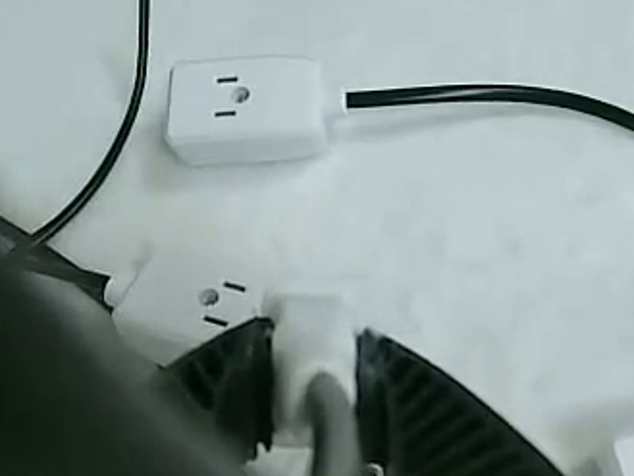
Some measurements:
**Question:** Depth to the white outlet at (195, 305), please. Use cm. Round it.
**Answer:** About 26cm.

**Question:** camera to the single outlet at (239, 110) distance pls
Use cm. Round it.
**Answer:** About 27cm.

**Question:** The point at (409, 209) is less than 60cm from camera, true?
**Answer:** Yes.

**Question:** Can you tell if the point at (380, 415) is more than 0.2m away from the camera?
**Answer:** No.

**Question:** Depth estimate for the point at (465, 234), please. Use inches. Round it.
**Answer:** About 10in.

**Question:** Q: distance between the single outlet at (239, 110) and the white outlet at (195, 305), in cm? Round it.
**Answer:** About 6cm.

